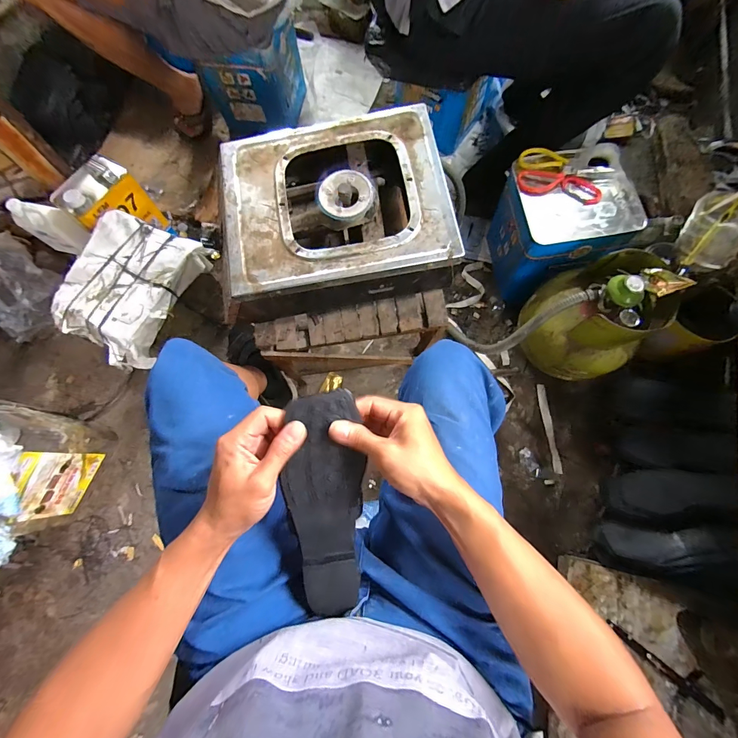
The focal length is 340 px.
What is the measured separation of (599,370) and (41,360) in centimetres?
145.2

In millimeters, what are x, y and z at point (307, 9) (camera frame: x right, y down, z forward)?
(-239, -1394, 1306)

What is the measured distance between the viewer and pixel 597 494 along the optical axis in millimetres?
801

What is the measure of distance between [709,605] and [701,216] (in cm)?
73.1

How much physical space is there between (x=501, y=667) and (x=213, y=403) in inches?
16.82

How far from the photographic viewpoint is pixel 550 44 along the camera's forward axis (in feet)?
2.312

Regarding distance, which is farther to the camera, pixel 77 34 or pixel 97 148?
pixel 97 148

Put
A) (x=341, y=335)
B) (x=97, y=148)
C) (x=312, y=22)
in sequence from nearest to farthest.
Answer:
(x=341, y=335)
(x=97, y=148)
(x=312, y=22)

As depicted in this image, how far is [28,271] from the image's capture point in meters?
0.971

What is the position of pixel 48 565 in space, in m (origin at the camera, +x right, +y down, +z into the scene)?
(-0.773, 0.474, 0.813)

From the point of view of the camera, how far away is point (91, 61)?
107.6cm

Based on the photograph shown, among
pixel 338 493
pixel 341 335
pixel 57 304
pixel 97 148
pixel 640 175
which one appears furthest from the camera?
pixel 97 148

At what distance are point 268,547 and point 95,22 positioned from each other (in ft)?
3.984

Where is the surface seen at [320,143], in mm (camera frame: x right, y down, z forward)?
(-76, -358, 534)

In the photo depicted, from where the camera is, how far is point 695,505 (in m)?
0.678

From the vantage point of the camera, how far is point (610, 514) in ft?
2.456

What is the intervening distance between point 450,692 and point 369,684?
6.9 cm

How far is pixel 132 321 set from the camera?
69.9 centimetres

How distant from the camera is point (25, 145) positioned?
0.939 metres

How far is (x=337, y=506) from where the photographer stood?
358 millimetres

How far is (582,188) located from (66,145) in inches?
59.88

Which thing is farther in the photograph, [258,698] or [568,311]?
[568,311]

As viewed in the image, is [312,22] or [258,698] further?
[312,22]
